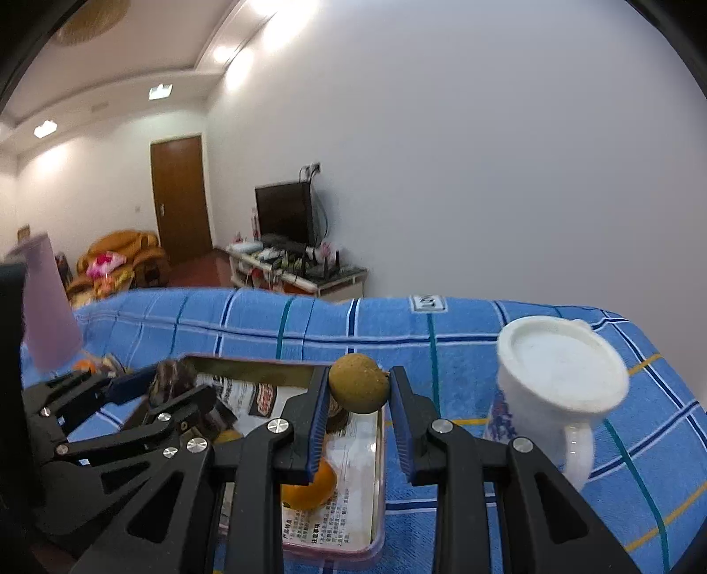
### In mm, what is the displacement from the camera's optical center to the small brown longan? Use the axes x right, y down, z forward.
(1, 32, 108)

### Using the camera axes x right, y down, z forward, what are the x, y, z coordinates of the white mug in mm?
(121, 44, 122)

